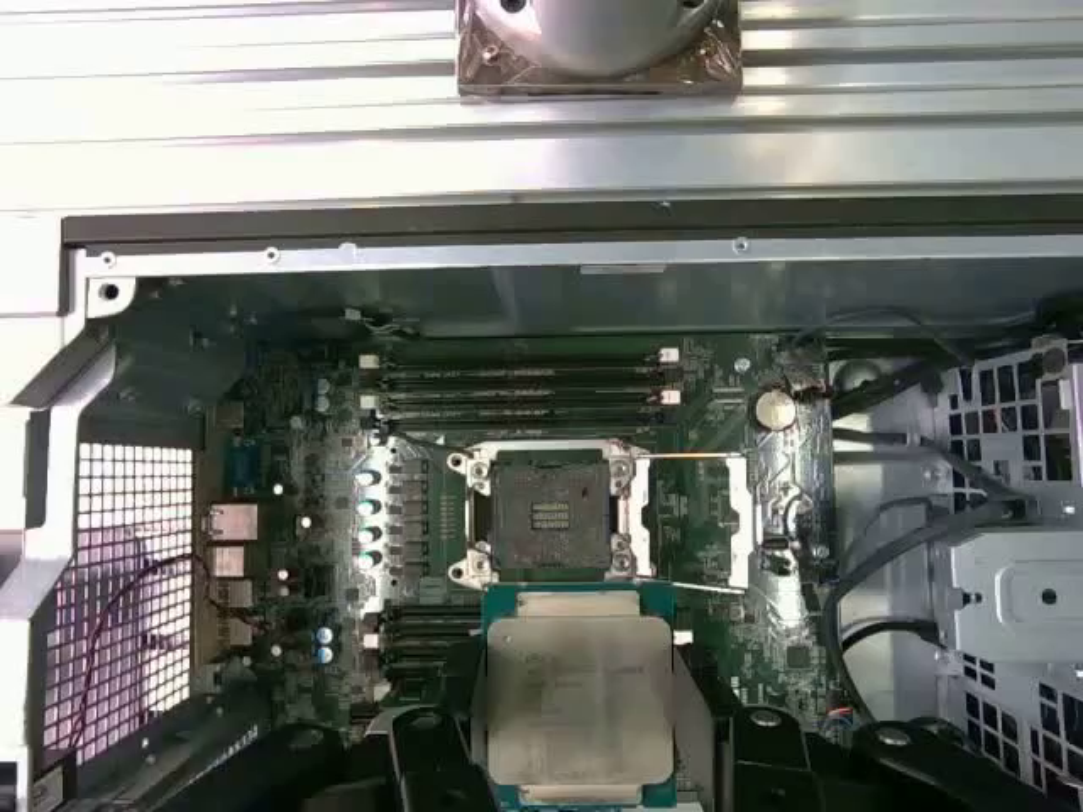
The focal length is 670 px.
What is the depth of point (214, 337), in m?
0.27
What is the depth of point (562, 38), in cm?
34.8
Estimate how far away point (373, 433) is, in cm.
33.8
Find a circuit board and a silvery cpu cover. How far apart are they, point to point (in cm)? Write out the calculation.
Circuit board: pixel (347, 432), depth ≈ 34.3 cm
Silvery cpu cover: pixel (520, 46), depth ≈ 36.4 cm
Difference across the image ≈ 22.7 cm
Depth difference = 36.4 − 34.3 = 2.1 cm
Straight-line distance = √(difference across the image² + depth difference²) = √(22.7² + 2.1²) = 22.8 cm
